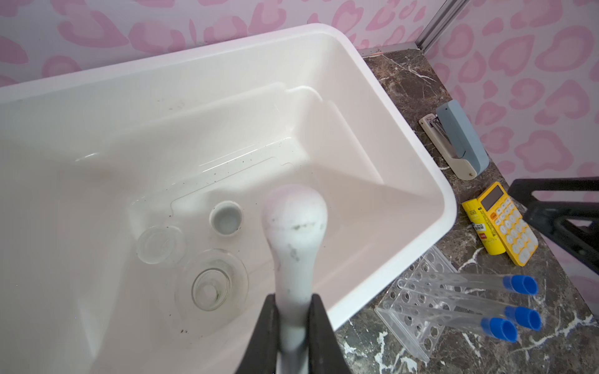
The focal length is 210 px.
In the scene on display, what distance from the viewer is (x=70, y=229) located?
0.559ft

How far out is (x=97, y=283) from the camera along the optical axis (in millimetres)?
170

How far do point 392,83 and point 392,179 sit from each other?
1.146 feet

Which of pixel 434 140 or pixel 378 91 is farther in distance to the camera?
pixel 434 140

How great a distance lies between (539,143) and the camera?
1.517ft

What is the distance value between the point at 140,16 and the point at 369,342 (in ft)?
1.771

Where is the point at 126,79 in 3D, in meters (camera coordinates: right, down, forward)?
(-0.127, -0.078, 0.162)

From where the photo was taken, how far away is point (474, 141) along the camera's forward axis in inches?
15.85

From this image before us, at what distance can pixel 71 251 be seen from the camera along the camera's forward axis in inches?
6.39

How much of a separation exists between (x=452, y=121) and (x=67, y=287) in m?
0.567

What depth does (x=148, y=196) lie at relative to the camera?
288 mm

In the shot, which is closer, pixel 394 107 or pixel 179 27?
pixel 394 107

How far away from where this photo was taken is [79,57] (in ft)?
0.999

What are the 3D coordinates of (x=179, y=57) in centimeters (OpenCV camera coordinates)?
(-9.4, -10.1, 17.6)

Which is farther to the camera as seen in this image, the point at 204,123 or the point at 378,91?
the point at 204,123

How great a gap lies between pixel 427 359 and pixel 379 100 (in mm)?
317

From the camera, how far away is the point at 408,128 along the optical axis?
0.212 meters
